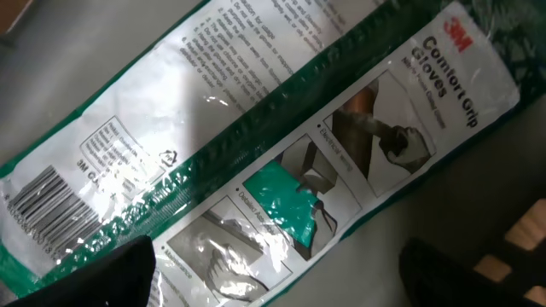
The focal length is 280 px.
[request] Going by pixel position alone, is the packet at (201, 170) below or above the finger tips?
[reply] The packet at (201, 170) appears above the finger tips in the picture.
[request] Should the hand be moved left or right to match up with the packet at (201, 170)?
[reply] That's left.
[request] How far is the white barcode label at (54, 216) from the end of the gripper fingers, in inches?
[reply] The white barcode label at (54, 216) is 4.4 inches away.
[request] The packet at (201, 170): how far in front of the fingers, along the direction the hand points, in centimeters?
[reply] Estimated 4.4 centimeters.
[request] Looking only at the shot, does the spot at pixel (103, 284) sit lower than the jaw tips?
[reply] Yes.
